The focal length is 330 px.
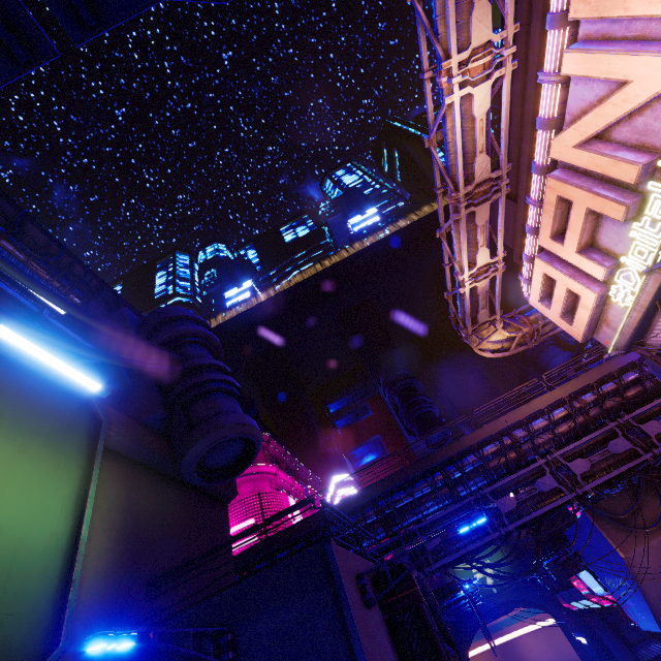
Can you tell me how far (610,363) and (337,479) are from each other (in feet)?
158

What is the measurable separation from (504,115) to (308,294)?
65852 mm

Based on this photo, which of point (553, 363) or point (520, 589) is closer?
point (520, 589)

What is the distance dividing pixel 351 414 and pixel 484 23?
7317 cm

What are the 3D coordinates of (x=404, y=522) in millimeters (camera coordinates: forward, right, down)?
(21641, 4835, 12545)

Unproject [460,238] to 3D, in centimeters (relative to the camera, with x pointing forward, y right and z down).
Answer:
(1723, 676, -482)

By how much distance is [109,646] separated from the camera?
4.46 metres

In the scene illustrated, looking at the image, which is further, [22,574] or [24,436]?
[24,436]

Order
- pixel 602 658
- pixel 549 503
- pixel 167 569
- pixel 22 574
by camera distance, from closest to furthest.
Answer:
1. pixel 22 574
2. pixel 167 569
3. pixel 549 503
4. pixel 602 658

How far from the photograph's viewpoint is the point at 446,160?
1456 centimetres

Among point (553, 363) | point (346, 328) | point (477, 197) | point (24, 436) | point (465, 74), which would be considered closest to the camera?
point (24, 436)

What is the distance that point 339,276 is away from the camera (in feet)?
257

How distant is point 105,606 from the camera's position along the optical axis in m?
7.20

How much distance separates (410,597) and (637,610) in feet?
79.4

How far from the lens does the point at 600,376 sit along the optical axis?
21000mm

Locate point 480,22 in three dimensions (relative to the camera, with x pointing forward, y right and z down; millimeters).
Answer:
(10977, 4991, -10239)

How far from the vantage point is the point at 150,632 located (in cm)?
505

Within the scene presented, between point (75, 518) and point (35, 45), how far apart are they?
8.00 m

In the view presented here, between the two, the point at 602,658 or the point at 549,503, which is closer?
the point at 549,503

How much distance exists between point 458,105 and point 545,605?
57091 millimetres

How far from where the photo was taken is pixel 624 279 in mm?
12805

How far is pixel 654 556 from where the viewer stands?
763 inches

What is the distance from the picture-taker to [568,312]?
16266 mm
